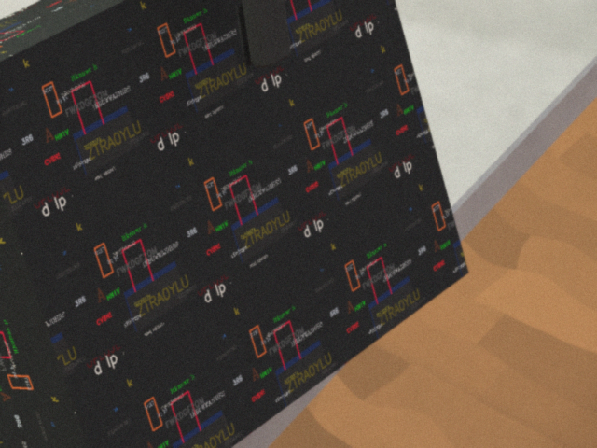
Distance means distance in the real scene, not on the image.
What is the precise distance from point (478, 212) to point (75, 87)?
31.6cm

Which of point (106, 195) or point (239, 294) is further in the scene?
point (239, 294)

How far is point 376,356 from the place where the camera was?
177.7 cm

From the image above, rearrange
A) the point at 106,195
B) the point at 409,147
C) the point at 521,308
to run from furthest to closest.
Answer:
the point at 521,308 → the point at 409,147 → the point at 106,195

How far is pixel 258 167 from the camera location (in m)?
0.817

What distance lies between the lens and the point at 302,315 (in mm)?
834

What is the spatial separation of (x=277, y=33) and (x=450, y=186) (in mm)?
248

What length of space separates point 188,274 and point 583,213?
113.9 cm

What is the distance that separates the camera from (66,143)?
2.448ft

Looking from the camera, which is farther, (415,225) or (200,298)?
(415,225)

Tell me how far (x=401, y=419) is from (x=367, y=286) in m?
0.880

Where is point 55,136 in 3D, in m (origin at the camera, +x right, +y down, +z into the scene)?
(-0.082, -0.029, 0.742)

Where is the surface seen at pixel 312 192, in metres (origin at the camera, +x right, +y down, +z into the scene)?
(0.005, -0.012, 0.839)

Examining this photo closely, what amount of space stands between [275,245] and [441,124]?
0.228 meters

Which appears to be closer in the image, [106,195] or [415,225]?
[106,195]

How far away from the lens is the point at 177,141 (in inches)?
30.93

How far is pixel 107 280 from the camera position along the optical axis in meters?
0.760

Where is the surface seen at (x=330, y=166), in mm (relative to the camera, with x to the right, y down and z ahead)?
(12, -22, 847)

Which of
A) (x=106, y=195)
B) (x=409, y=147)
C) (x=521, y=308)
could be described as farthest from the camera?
(x=521, y=308)

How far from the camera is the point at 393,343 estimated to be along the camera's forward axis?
1.787 meters

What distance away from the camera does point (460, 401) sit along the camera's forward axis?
174.5 centimetres

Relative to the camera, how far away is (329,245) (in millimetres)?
846

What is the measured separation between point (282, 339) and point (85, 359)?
0.100 m
